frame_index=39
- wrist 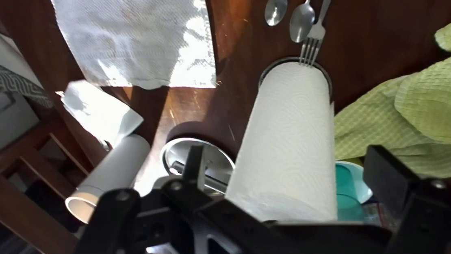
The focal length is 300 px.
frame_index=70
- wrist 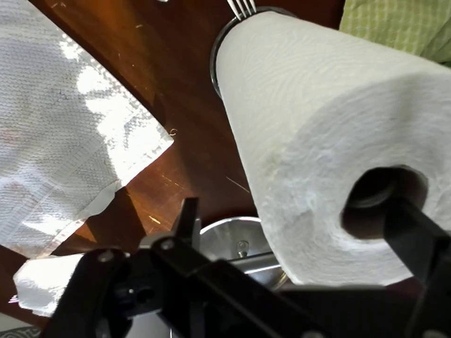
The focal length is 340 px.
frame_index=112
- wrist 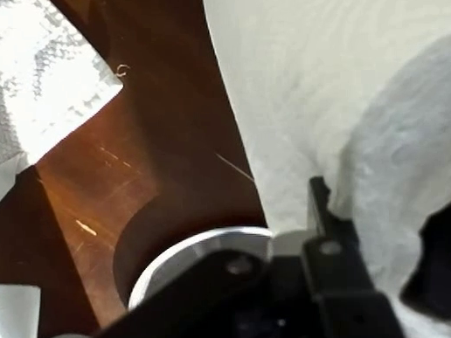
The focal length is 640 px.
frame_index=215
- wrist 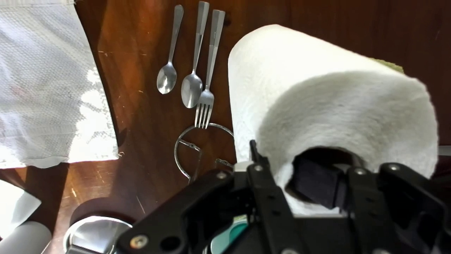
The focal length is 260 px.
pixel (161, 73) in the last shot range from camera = 15.8 inches
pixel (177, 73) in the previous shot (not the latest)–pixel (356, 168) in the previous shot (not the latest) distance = 13.5 inches
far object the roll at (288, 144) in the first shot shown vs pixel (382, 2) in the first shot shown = pixel (382, 2) in the first shot shown
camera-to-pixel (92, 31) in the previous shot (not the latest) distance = 17.3 inches
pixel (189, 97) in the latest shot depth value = 16.4 inches
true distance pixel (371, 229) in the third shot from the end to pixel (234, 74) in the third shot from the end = 6.1 inches
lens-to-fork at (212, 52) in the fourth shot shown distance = 15.7 inches
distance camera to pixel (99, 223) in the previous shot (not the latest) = 20.6 inches
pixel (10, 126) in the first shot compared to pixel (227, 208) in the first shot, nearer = pixel (227, 208) in the first shot
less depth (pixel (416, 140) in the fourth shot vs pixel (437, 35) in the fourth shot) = pixel (416, 140) in the fourth shot
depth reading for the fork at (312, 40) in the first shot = 17.8 inches
